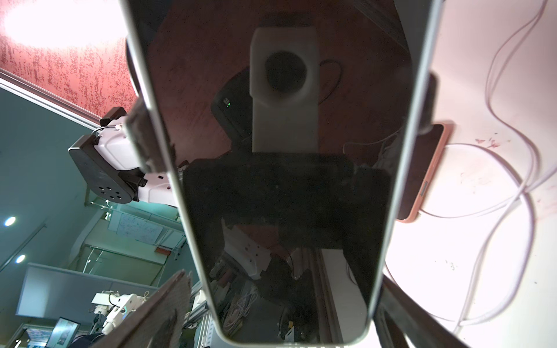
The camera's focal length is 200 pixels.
The sideways correction needed to align the end effector with the phone at (428,146) is 22.4cm right.
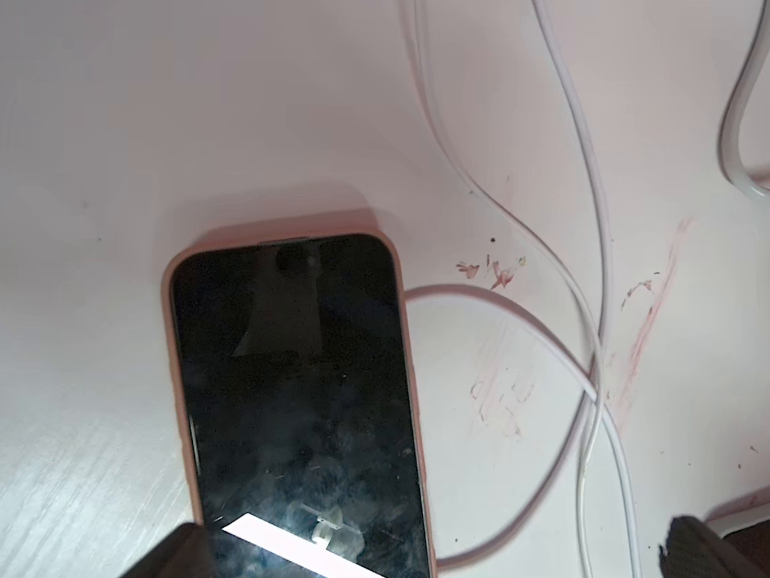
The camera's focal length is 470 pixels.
The sideways correction needed to align the end effector with the phone at (286,314) is 4.9cm left.
